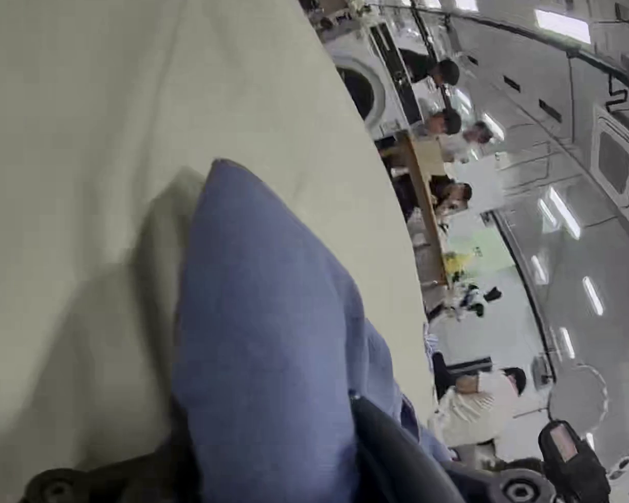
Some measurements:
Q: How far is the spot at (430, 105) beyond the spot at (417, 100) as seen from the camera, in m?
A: 0.78 m
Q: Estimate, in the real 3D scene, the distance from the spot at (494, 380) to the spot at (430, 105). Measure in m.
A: 2.10 m
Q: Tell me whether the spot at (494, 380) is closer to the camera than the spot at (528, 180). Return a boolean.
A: true
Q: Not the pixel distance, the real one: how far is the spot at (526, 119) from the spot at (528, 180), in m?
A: 1.64 m
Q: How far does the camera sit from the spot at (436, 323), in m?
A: 4.90 m
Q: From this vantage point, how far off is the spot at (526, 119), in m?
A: 5.77 m
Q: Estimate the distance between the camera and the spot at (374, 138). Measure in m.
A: 1.54 m
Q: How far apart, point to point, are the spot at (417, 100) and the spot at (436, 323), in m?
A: 4.43 m
